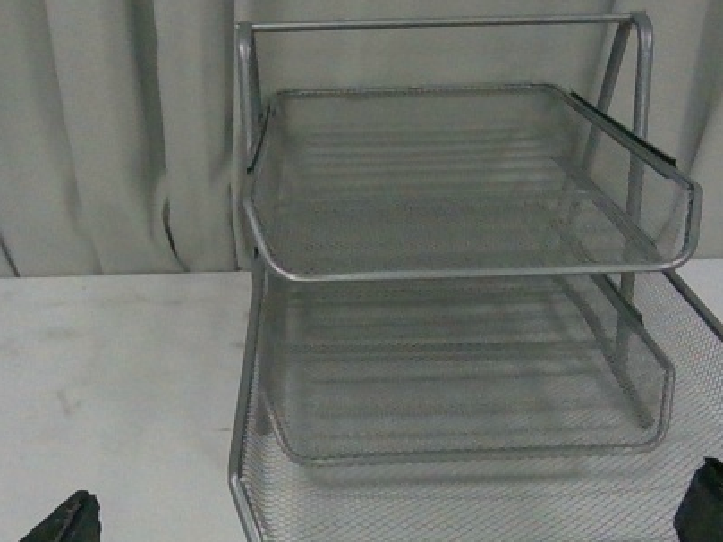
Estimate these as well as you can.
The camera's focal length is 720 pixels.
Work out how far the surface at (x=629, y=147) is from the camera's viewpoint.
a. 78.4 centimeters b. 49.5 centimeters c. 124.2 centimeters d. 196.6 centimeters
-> b. 49.5 centimeters
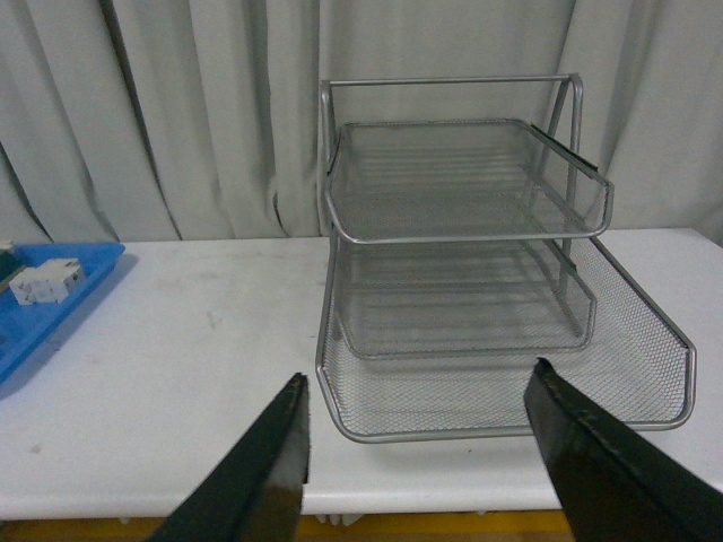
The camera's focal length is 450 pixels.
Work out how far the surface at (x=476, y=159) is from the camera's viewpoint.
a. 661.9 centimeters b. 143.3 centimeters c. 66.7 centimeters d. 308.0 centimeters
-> c. 66.7 centimeters
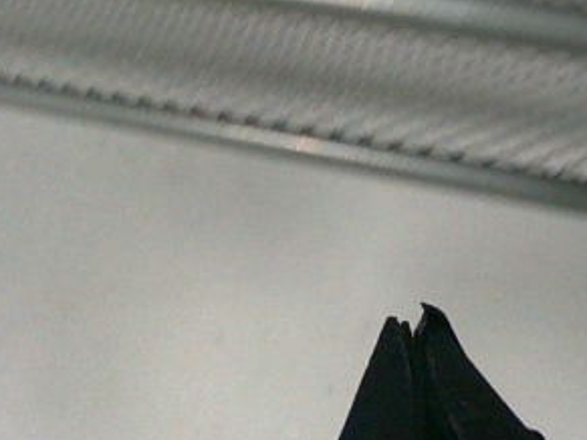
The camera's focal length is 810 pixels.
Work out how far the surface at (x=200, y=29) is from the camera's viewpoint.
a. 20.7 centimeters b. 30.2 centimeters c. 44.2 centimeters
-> a. 20.7 centimeters
